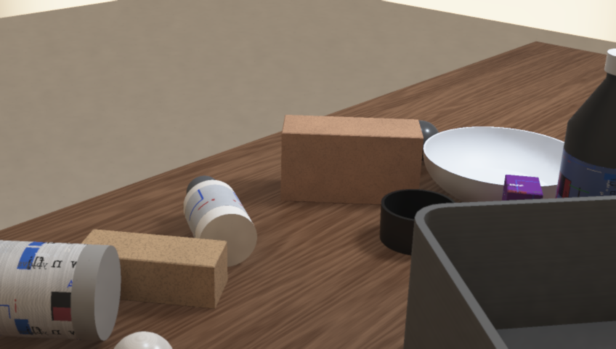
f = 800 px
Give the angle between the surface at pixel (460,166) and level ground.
34°.

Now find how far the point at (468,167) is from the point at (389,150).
13.5 cm.

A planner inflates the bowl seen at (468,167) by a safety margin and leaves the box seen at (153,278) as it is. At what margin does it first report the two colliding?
22.9 cm.

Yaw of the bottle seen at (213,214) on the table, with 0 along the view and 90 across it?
19°.

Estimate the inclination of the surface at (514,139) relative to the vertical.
13°.

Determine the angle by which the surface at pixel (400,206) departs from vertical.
1°.

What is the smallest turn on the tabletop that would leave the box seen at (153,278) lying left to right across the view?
8°.

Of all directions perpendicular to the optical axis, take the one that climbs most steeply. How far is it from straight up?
23°.

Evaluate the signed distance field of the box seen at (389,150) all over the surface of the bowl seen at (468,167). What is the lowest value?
0.6 cm.

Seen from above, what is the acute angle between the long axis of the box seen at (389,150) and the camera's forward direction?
89°.

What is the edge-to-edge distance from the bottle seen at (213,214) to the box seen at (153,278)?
1.2 cm.

